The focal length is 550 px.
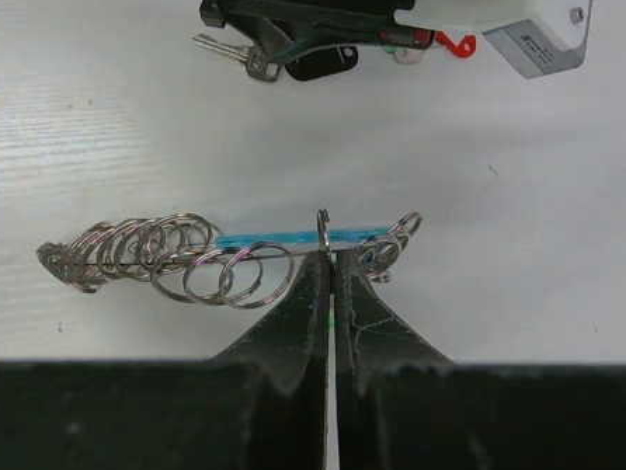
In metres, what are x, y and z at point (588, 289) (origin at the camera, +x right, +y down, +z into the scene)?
(0.184, 0.037, 0.357)

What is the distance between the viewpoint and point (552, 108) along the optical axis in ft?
1.201

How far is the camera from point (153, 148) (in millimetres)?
299

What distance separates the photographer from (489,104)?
1.160 feet

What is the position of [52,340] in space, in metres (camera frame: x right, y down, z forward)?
(-0.128, 0.051, 0.279)

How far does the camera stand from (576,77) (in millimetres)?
374

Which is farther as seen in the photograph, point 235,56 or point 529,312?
point 529,312

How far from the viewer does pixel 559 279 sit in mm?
353

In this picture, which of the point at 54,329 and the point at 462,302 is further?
the point at 462,302

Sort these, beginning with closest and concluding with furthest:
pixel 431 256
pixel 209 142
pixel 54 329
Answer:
pixel 54 329 < pixel 209 142 < pixel 431 256

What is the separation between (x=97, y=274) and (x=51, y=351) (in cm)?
4.3

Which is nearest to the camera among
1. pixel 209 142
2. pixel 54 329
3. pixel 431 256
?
pixel 54 329

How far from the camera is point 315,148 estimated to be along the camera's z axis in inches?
12.64

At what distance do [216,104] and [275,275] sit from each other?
10.2cm

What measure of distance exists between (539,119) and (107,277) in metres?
0.288

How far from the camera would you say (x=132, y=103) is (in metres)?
0.299

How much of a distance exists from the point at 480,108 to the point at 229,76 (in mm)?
164

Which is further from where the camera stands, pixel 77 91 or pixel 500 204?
pixel 500 204

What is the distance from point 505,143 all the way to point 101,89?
249 mm

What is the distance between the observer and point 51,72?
29.0 centimetres

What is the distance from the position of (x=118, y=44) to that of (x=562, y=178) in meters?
0.291

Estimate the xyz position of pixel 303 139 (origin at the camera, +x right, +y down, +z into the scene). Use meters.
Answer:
(-0.005, -0.056, 0.320)

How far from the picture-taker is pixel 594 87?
37.7 cm
